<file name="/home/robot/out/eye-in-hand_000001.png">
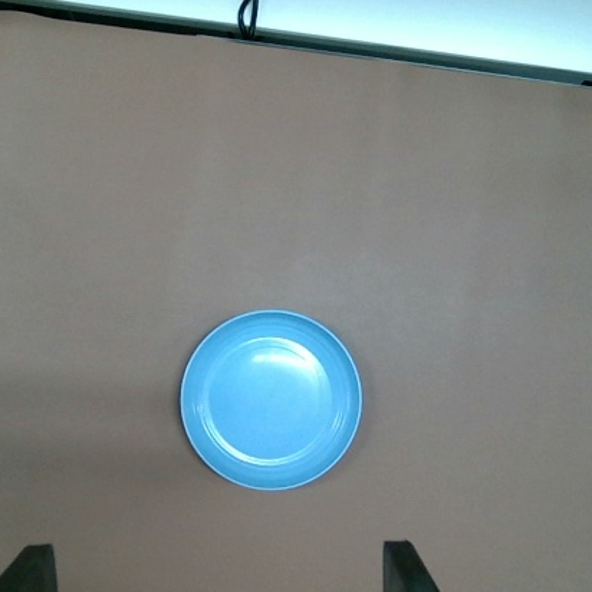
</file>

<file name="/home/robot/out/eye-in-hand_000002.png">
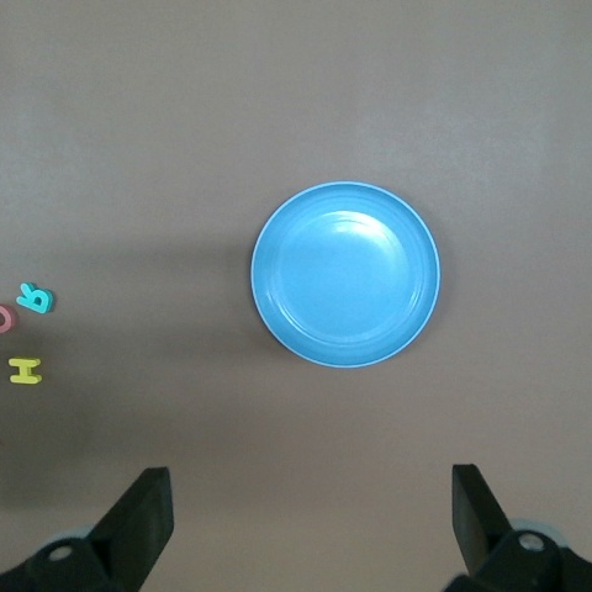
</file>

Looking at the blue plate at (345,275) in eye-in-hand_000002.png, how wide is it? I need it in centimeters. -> 19.8 cm
